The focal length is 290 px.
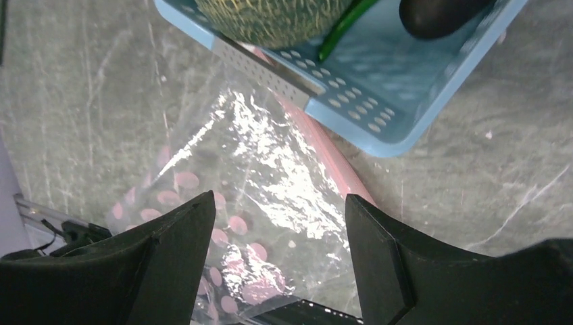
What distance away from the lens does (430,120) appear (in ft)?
0.51

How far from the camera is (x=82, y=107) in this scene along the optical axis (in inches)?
17.38

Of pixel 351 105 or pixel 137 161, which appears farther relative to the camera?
pixel 137 161

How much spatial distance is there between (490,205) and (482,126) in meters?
0.06

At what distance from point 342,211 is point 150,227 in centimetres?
21.8

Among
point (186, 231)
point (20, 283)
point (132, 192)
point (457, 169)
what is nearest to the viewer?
point (20, 283)

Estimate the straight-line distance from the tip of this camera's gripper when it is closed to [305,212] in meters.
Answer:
0.17

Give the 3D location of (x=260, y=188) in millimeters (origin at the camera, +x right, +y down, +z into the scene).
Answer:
(-35, 30, 328)

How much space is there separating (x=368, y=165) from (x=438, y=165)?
57 millimetres

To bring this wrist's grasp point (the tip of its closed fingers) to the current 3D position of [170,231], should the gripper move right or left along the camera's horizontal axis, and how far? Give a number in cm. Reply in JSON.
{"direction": "left", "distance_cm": 3.4}

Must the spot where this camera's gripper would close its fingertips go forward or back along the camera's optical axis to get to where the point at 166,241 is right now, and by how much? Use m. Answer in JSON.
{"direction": "back", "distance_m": 0.058}

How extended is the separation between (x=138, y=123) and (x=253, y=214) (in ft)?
0.66

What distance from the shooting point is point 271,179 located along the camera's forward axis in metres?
0.32

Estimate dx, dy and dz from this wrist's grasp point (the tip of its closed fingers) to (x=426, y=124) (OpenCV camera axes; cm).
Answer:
(7.7, -3.8, 0.6)

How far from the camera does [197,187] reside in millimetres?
376

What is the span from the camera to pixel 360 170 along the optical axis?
0.27m

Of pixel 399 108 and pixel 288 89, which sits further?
pixel 399 108

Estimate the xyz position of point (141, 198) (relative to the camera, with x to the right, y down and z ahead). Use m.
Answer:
(-0.227, 0.055, 0.440)

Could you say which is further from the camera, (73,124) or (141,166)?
(73,124)

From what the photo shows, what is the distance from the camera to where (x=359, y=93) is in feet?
0.74

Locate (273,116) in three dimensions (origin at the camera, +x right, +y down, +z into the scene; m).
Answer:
(-0.018, -0.044, 0.290)

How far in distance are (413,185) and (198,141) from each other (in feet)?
0.79

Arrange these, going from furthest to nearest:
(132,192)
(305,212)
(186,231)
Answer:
(132,192), (305,212), (186,231)

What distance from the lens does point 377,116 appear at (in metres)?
0.20

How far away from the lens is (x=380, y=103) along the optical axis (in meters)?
0.23

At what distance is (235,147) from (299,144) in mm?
81

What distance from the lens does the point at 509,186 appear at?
0.718 ft
